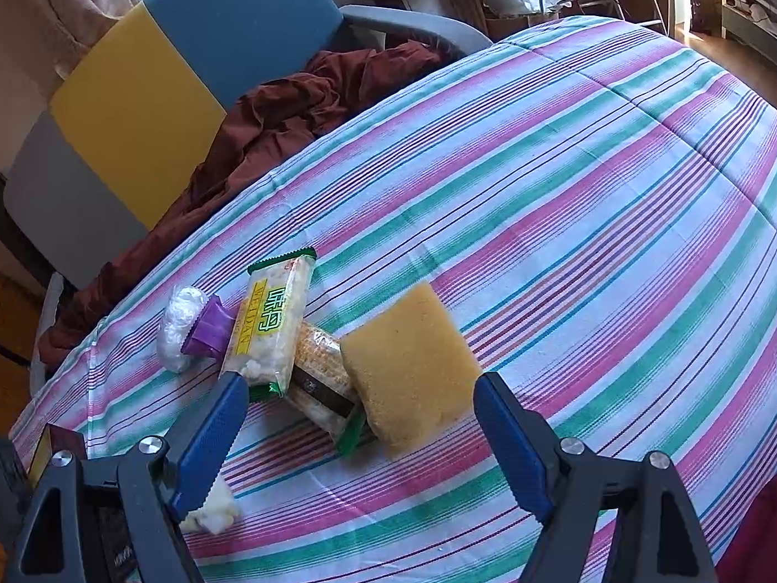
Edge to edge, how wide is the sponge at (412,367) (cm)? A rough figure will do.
5 cm
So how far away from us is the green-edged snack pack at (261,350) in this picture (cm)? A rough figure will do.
19 cm
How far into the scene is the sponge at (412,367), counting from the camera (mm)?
147 mm
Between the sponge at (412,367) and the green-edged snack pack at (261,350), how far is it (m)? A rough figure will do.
0.09 m
